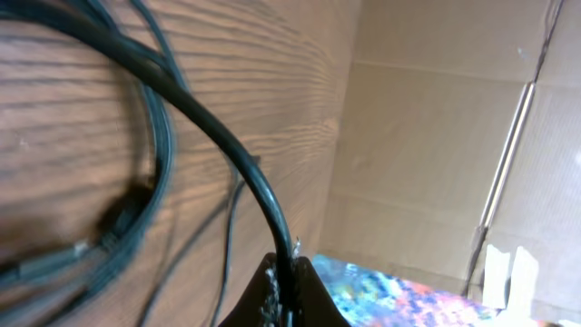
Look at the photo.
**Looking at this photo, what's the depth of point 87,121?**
I'd estimate 126 millimeters.

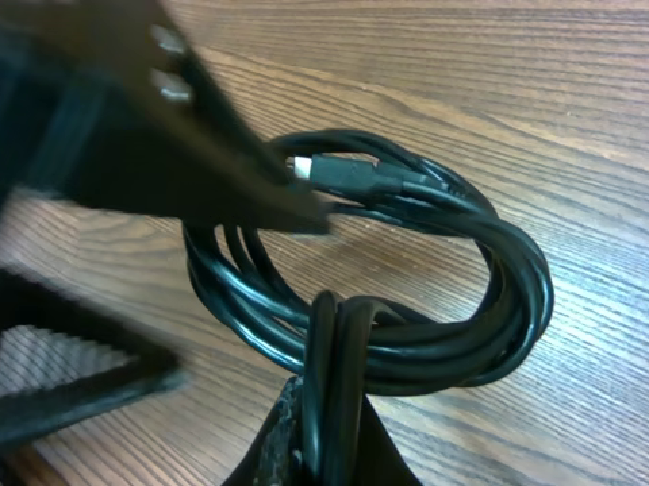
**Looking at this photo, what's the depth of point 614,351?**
I'd estimate 215 millimeters.

